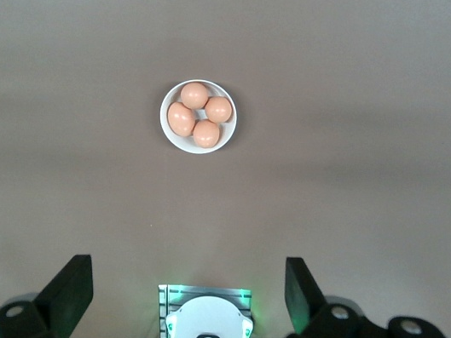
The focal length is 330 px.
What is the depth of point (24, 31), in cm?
52.5
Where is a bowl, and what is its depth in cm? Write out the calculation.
Pixel: (186, 143)
Endpoints: (160, 116), (236, 116)
Size in pixels = 236 - 160 = 76 px
Real size ≈ 12.0 cm
Distance = focal length · real size / size in pixels = 330 · 12.0 / 76 = 52.1 cm
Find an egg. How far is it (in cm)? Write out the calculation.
Pixel: (182, 121)
Endpoints: (168, 111), (193, 129)
Size in pixels = √((193 - 168)² + (129 - 111)²) = 31 px
Real size ≈ 4.8 cm
Distance = focal length · real size / size in pixels = 330 · 4.8 / 31 = 51.1 cm
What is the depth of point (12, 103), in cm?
56.8
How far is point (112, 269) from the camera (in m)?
0.685
